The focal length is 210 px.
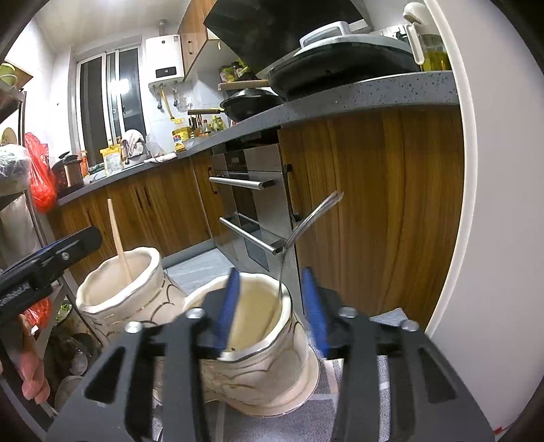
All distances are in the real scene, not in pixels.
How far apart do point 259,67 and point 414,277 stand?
1.45m

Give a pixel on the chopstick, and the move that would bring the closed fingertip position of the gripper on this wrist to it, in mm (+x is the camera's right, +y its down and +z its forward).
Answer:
(117,238), offset (-138, -22, 24)

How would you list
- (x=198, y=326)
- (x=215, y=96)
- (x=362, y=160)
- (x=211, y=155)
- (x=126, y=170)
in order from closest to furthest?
(x=198, y=326), (x=362, y=160), (x=211, y=155), (x=126, y=170), (x=215, y=96)

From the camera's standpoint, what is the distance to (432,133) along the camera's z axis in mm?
201

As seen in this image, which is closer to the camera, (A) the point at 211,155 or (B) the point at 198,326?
(B) the point at 198,326

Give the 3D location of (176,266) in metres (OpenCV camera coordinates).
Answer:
(-0.710, 0.333, 1.469)

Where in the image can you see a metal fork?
(306, 221)

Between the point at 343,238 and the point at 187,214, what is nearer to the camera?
the point at 343,238

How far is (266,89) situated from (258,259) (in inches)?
35.96

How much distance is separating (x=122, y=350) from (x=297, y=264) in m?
0.62

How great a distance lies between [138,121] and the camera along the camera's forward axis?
159.9cm

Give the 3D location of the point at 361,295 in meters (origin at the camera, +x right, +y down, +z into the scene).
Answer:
(0.217, 0.173, 0.440)

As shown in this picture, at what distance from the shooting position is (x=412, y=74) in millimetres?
167

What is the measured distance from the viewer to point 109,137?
1473 mm

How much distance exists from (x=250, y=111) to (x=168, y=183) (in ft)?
2.47

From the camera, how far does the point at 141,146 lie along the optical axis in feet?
4.88

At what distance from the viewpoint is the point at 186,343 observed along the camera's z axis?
0.201 feet

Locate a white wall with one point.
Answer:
(493, 204)

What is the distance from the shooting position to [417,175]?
0.812ft

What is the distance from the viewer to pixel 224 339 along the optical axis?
0.07 meters
